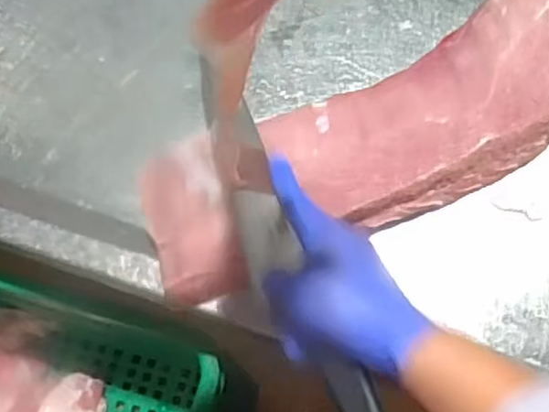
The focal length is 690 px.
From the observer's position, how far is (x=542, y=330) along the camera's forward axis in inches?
21.25

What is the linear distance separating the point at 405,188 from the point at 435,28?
18.7cm

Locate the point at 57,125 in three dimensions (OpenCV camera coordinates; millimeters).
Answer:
(-189, -70, 623)

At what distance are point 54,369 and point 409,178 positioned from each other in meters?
0.549

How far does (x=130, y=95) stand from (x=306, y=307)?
11.89 inches

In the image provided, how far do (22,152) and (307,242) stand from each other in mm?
296

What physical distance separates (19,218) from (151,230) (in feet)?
0.391

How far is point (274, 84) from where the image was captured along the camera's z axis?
0.624 meters

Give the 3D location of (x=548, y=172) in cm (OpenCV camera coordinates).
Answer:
(23.8, -2.9, 57.8)

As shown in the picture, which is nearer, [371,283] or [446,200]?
[371,283]

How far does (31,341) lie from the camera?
0.882 m

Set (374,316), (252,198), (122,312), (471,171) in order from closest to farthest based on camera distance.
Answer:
1. (374,316)
2. (252,198)
3. (471,171)
4. (122,312)

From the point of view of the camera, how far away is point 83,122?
626 mm

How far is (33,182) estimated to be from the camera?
601 mm

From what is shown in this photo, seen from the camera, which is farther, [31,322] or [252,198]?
[31,322]

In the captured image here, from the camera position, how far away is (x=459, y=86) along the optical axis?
1.821 feet

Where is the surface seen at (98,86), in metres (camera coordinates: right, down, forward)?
(-0.158, -0.108, 0.638)

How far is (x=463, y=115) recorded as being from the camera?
541mm

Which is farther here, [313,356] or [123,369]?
[123,369]

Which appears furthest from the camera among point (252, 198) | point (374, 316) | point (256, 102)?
point (256, 102)

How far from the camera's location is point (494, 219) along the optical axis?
571 mm

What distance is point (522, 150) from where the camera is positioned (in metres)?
0.572

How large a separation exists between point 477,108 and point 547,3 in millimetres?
123
